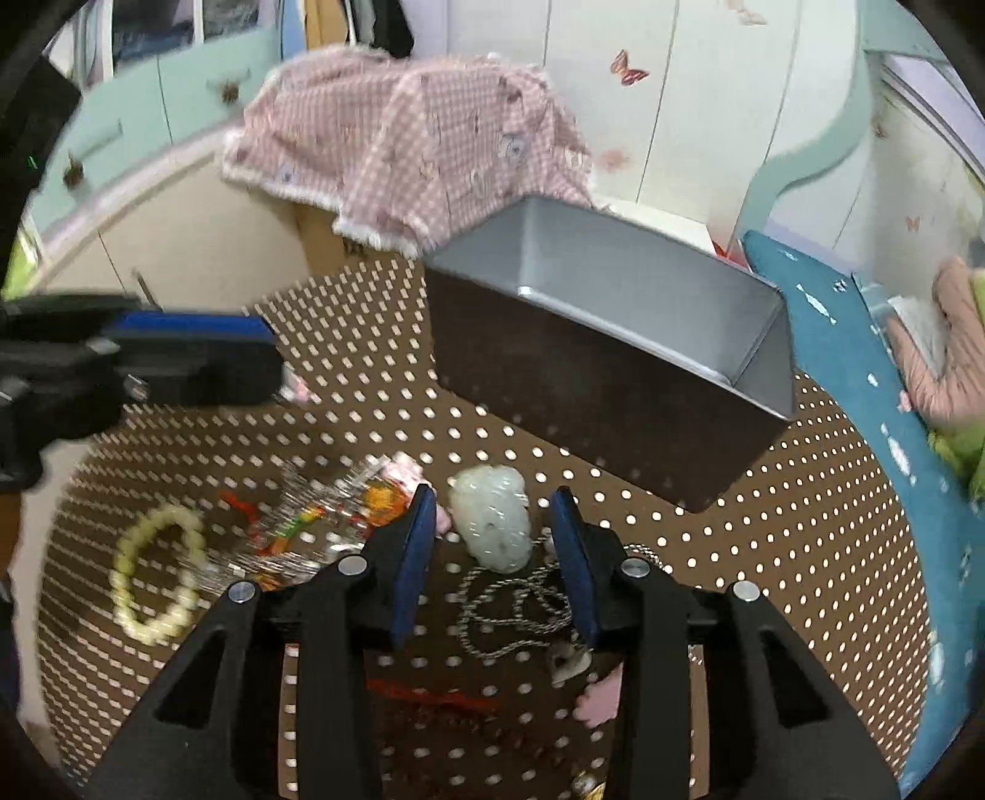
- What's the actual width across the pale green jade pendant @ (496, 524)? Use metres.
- I'd put it at 0.025 m.
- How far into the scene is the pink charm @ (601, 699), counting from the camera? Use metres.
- It's roughly 0.093 m from the lens.
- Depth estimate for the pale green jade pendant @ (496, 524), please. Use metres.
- It's about 0.118 m away.
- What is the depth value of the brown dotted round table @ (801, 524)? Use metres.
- The depth is 0.135 m.
